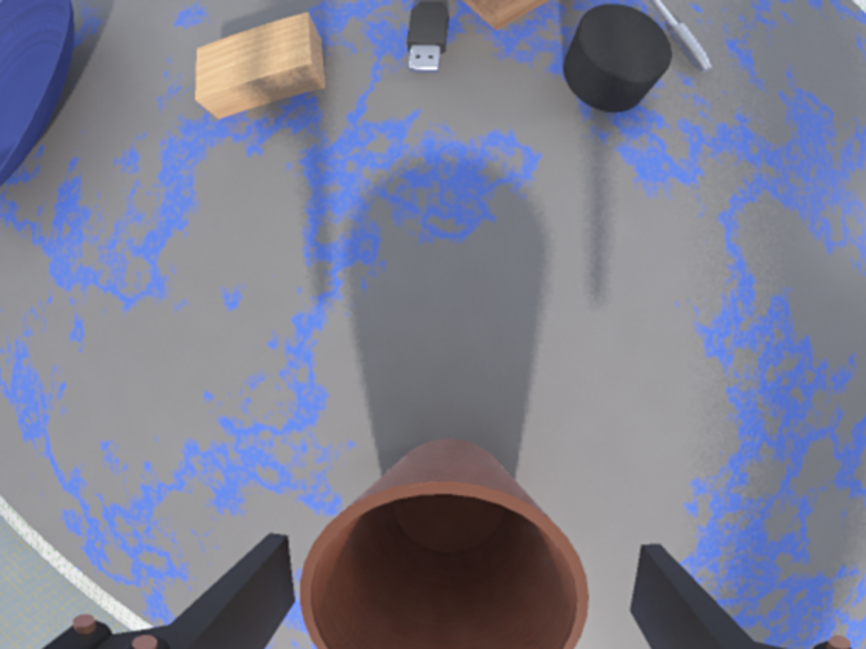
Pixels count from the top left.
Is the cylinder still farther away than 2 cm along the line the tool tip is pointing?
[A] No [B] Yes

[B]

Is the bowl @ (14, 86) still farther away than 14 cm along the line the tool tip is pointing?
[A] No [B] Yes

[A]

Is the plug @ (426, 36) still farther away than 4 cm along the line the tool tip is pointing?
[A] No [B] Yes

[B]

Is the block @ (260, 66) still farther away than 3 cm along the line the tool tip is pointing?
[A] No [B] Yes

[B]

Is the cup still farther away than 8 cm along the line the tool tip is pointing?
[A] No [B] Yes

[A]

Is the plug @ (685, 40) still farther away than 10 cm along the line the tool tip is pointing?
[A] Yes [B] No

[B]

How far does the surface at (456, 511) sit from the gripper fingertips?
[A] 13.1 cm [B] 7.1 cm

[B]

